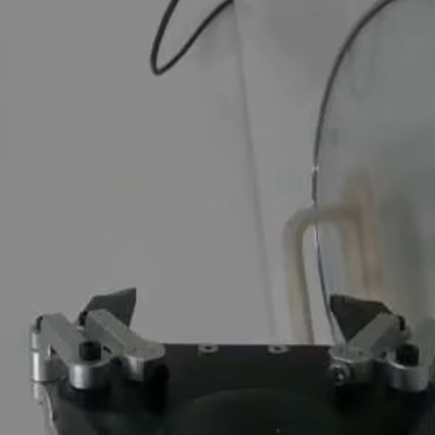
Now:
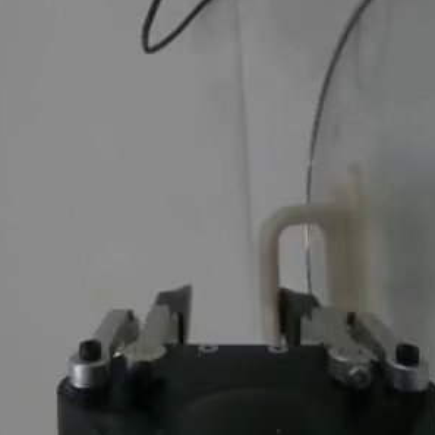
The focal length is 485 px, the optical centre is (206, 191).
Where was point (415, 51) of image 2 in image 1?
[403, 66]
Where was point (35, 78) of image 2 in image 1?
[53, 106]
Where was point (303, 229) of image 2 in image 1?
[314, 228]
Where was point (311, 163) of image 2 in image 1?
[318, 167]
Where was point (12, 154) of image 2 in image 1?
[36, 179]
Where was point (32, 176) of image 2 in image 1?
[56, 198]
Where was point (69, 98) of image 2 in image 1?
[86, 123]
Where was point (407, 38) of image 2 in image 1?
[396, 55]
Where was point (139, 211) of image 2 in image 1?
[158, 224]
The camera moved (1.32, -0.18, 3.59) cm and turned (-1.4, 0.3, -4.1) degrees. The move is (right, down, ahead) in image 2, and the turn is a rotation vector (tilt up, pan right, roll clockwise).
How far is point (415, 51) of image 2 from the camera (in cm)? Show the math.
In image 1: (403, 66)
Lens distortion: small
With the camera's turn undone = (403, 66) rotated by (1.4, -0.3, 4.1) degrees = (410, 68)
Parallax in y = 68 − 51 = 17 px
Pixels from centre = 68 − 191 = -123 px
Depth = (focal length × move down − pixels from centre × move ahead) / parallax = (485 × (-0.18) − (-123) × 3.59) / 17 = (-87.3 − (-441.57)) / 17 = 354.27 / 17 = 20.8 cm
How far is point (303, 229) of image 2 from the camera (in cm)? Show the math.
In image 1: (314, 228)
Lens distortion: small
With the camera's turn undone = (314, 228) rotated by (1.4, -0.3, 4.1) degrees = (309, 224)
Parallax in x = 309 − 303 = 6 px, too small to triangulate
Depth by eye ≈ 38.2 cm
